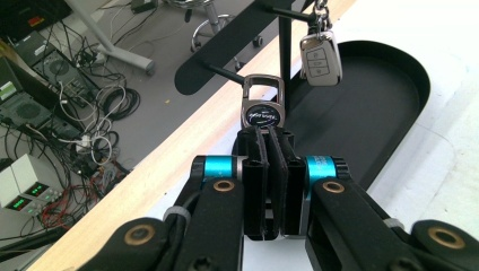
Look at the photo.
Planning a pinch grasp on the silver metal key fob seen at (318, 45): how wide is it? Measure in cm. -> 3.7 cm
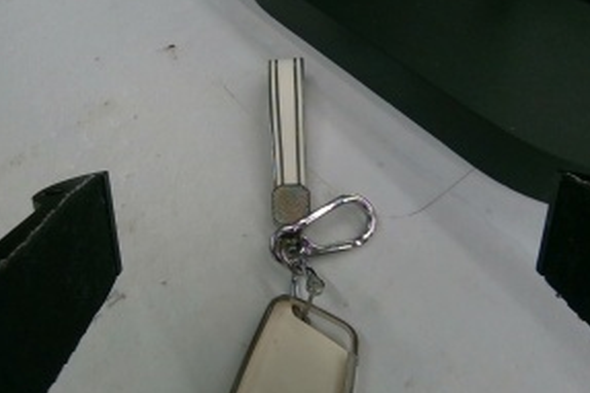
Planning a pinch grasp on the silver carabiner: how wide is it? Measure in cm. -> 1.9 cm
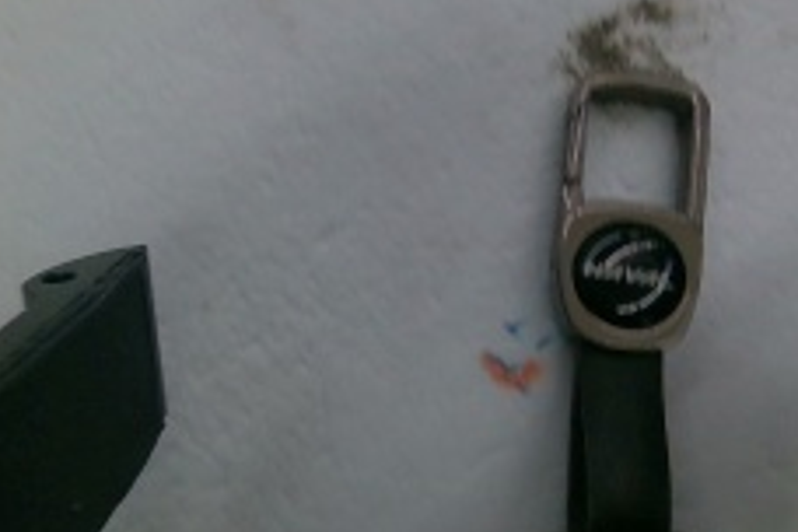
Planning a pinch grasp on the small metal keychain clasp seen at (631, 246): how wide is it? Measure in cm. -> 2.3 cm
